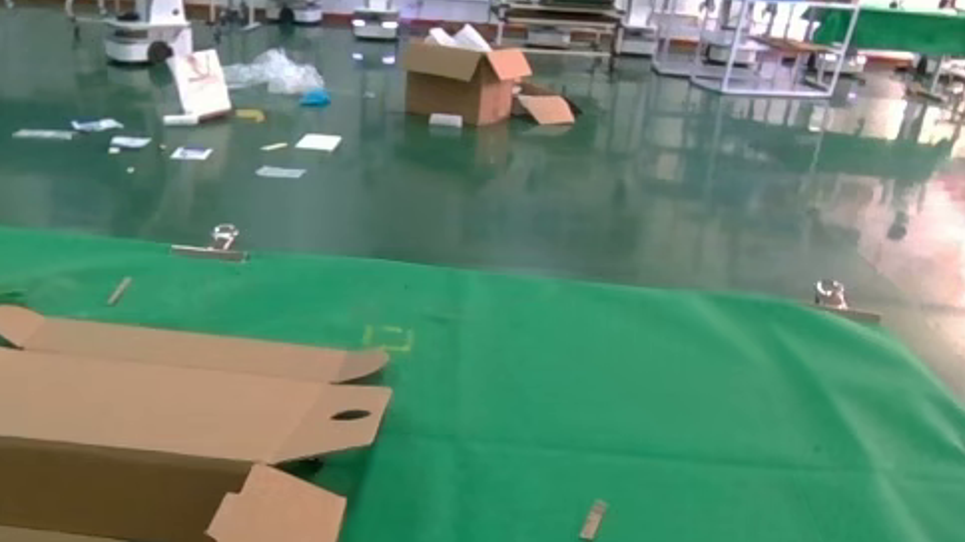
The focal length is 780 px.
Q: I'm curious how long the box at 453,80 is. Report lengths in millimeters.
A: 563 millimeters
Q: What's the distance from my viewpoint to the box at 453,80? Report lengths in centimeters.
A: 397.4 centimeters
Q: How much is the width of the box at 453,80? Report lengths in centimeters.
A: 33.2 centimeters
